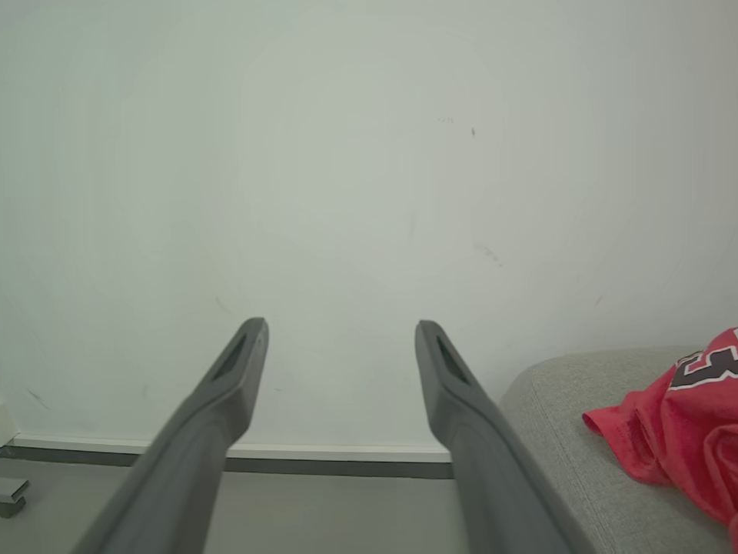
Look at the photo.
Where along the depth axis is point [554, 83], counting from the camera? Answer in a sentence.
Point [554, 83] lies at roughly 0.475 m from the camera.

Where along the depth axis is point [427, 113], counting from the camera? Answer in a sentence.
Point [427, 113] lies at roughly 0.498 m from the camera.

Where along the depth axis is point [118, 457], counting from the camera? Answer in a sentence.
Point [118, 457] lies at roughly 0.743 m from the camera.

